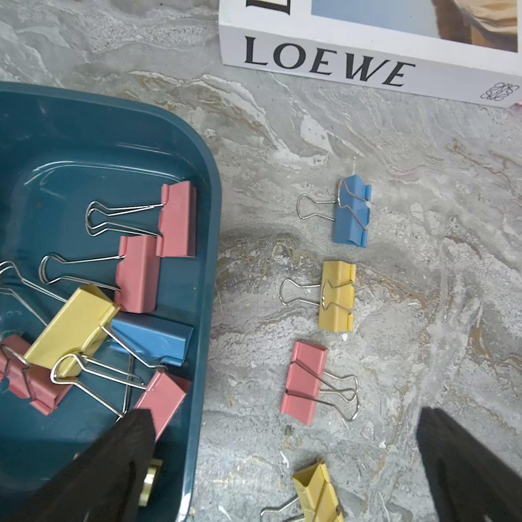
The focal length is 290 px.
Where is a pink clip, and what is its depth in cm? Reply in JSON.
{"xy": [179, 196], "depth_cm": 21.1}
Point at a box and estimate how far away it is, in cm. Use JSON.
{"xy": [457, 49], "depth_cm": 23.4}
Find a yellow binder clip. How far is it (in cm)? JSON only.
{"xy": [335, 303], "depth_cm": 22.2}
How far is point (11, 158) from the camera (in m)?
0.20
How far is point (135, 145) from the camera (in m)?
0.21
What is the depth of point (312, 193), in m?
0.25
